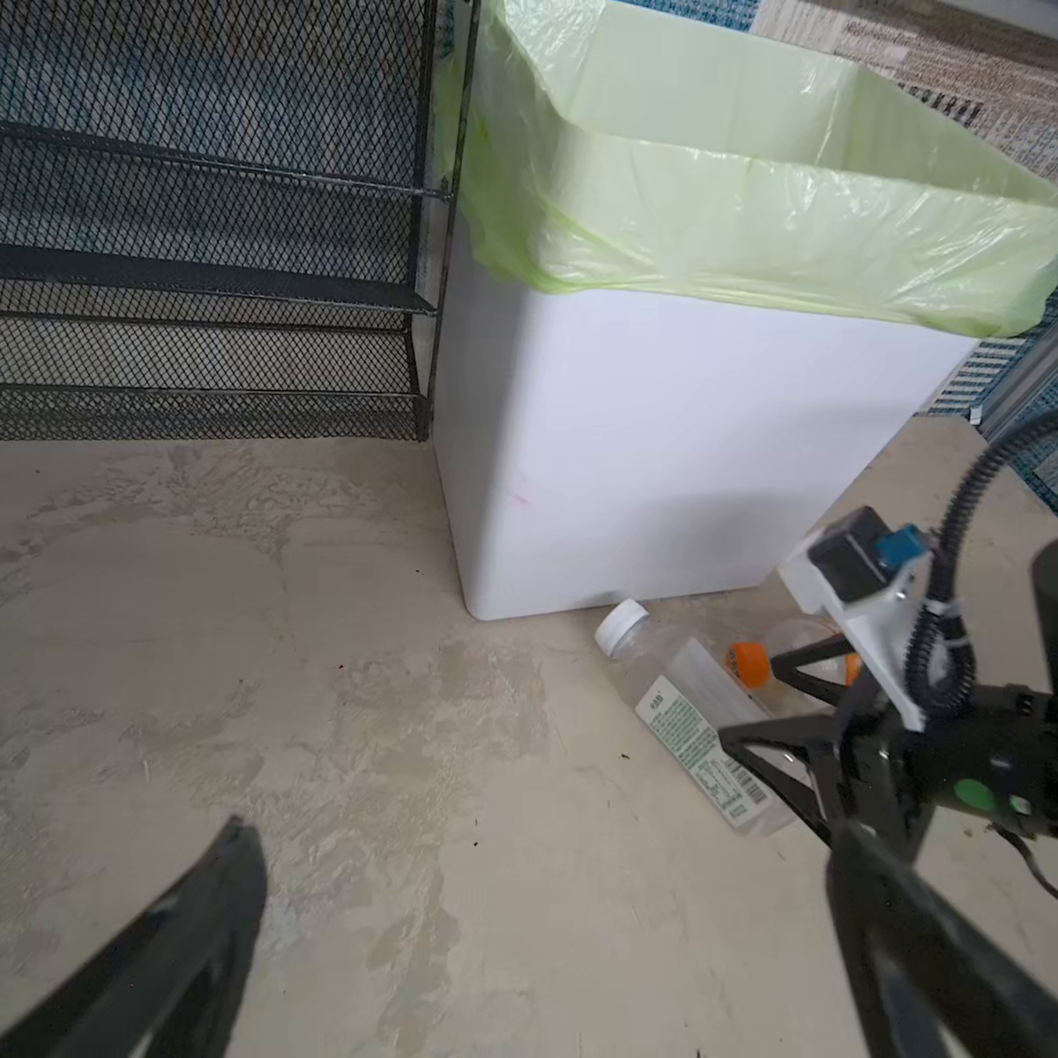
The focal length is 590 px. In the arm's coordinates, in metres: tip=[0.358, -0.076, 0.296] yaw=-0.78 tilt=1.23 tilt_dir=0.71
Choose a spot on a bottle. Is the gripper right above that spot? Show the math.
Bottle: pixel (675, 685)
Going straight down, the gripper lands at: (419, 1025)
Error right in the picture: about 0.144 m
Error up in the picture: about 0.164 m
Picture right, in the arm's axes = (cos(yaw), sin(yaw)) = (cos(-0.78), sin(-0.78)) = (0.711, -0.703)
Picture up, in the arm's axes = (-sin(yaw), cos(yaw)) = (0.703, 0.711)
Move = error right * picture right + error up * picture up = 0.144 * (0.711, -0.703) + 0.164 * (0.703, 0.711) = (0.218, 0.015) m
Target = tip + move = (0.358, -0.076) + (0.218, 0.015) = (0.576, -0.061) m
Length of the move = sqrt(0.218^2 + 0.015^2) = 0.219 m
Lined up (within 0.02 m)? 0.219 >= 0.02, so no
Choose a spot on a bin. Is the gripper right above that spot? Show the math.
Bin: pixel (740, 251)
Going straight down, the gripper lands at: (419, 1025)
Error right in the picture: about 0.083 m
Error up in the picture: about 0.215 m
Picture right, in the arm's axes = (cos(yaw), sin(yaw)) = (cos(-0.78), sin(-0.78)) = (0.711, -0.703)
Picture up, in the arm's axes = (-sin(yaw), cos(yaw)) = (0.703, 0.711)
Move = error right * picture right + error up * picture up = 0.083 * (0.711, -0.703) + 0.215 * (0.703, 0.711) = (0.210, 0.095) m
Target = tip + move = (0.358, -0.076) + (0.210, 0.095) = (0.568, 0.019) m
Length of the move = sqrt(0.210^2 + 0.095^2) = 0.230 m
Lined up (within 0.02 m)? 0.230 >= 0.02, so no
